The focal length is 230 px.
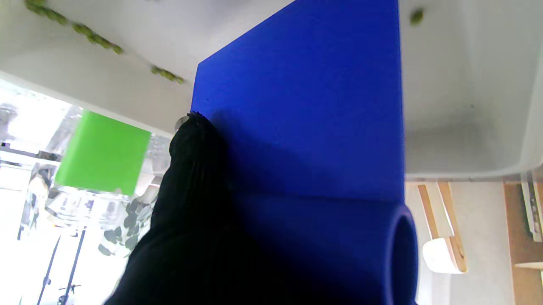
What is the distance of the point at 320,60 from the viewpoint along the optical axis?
76 millimetres

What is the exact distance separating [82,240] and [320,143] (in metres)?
1.33

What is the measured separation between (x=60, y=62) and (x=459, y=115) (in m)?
0.28

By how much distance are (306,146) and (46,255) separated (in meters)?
1.63

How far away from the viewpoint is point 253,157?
8.9 cm

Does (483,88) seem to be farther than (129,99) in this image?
No

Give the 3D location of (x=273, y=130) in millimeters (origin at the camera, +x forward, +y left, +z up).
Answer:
(84, -3, 9)

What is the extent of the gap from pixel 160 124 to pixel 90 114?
2.78 inches

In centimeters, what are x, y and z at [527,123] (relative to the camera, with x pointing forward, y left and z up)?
(10.2, -11.9, 1.5)

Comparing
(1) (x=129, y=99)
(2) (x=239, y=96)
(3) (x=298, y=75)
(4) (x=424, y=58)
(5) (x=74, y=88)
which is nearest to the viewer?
(3) (x=298, y=75)

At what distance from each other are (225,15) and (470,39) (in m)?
0.12

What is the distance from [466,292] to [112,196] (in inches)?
17.33

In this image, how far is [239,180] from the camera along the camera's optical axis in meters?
0.09

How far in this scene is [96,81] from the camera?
0.16 m

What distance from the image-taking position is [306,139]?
0.241 ft

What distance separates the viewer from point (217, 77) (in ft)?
0.39

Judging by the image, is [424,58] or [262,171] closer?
[262,171]

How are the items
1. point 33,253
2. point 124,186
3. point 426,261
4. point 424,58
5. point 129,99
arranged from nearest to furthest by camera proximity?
point 424,58 < point 129,99 < point 124,186 < point 426,261 < point 33,253

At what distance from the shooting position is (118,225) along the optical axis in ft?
3.48

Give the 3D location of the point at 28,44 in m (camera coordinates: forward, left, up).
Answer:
(0.136, 0.143, 0.067)

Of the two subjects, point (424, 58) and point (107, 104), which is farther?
point (107, 104)

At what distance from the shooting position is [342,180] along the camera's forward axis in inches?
2.50

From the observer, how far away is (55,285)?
107.1cm
